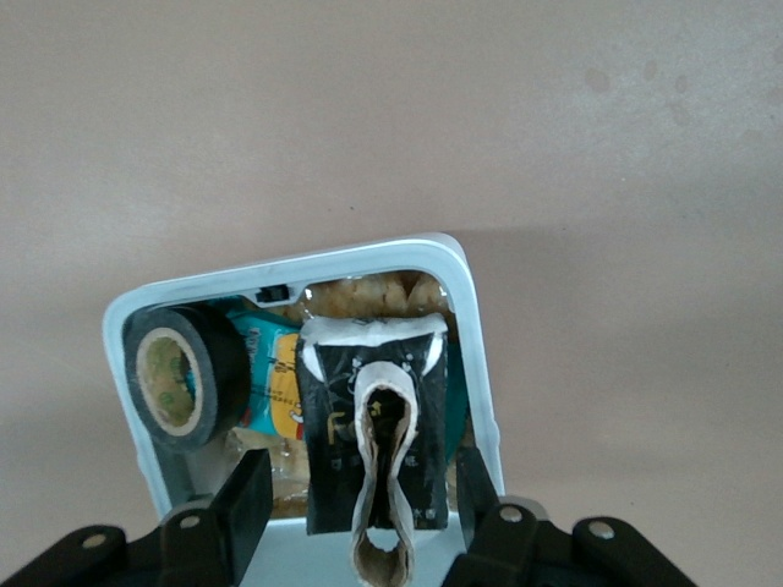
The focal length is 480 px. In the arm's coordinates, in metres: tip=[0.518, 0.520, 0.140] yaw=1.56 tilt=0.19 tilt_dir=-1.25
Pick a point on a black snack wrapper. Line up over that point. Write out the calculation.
Black snack wrapper: pixel (329, 429)
Spot straight below the gripper: (363, 467)
Gap right in the image: about -0.011 m
Gap up in the image: about 0.013 m
Image right, in the arm's axes = (cos(yaw), sin(yaw)) = (cos(1.56), sin(1.56)) = (0.011, 1.000)
Image up, in the arm's axes = (-sin(yaw), cos(yaw)) = (-1.000, 0.011)
Move = gap right * image right + gap up * image up = -0.011 * (0.011, 1.000) + 0.013 * (-1.000, 0.011) = (-0.013, -0.011) m
New position = tip + move = (0.518, 0.520) + (-0.013, -0.011) = (0.505, 0.509) m
Distance to move = sqrt((-0.013)^2 + (-0.011)^2) = 0.017 m
Lined up to begin with (within 0.02 m)? 0.017 < 0.02, so yes
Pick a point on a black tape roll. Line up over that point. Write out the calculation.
Black tape roll: pixel (178, 372)
Spot straight below the gripper: (363, 467)
Gap right in the image: about -0.084 m
Gap up in the image: about 0.022 m
Image right, in the arm's axes = (cos(yaw), sin(yaw)) = (cos(1.56), sin(1.56)) = (0.011, 1.000)
Image up, in the arm's axes = (-sin(yaw), cos(yaw)) = (-1.000, 0.011)
Move = gap right * image right + gap up * image up = -0.084 * (0.011, 1.000) + 0.022 * (-1.000, 0.011) = (-0.023, -0.084) m
New position = tip + move = (0.518, 0.520) + (-0.023, -0.084) = (0.495, 0.436) m
Distance to move = sqrt((-0.023)^2 + (-0.084)^2) = 0.087 m
Lined up to begin with (within 0.02 m)? 0.087 >= 0.02, so no
